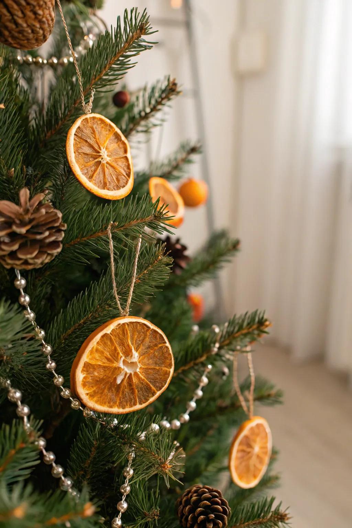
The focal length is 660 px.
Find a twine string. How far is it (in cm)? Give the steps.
Location: (113, 271)
Edges: (112, 221), (127, 315)
Apparent size = sqrt((127 - 112)^2 + (315 - 221)^2) = 95 px
Physical size ≈ 6.6 cm
Distance from the camera = focal length * physical size / apparent size = 660 * 6.6 / 95 = 45.9 cm
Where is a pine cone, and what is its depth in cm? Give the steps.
Location: (176, 254)
Edges: (167, 235), (182, 270)
Apparent size = sqrt((182 - 167)^2 + (270 - 235)^2) = 38 px
Physical size ≈ 3.5 cm
Distance from the camera = focal length * physical size / apparent size = 660 * 3.5 / 38 = 60.8 cm
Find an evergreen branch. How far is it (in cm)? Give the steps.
Location: (95, 71)
Edges: (35, 134), (147, 16)
Apparent size = sqrt((147 - 35)^2 + (134 - 16)^2) = 163 px
Physical size ≈ 12.0 cm
Distance from the camera = focal length * physical size / apparent size = 660 * 12.0 / 163 = 48.6 cm
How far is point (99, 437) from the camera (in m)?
0.46
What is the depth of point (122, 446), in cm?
46.2
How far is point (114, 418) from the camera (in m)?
0.47
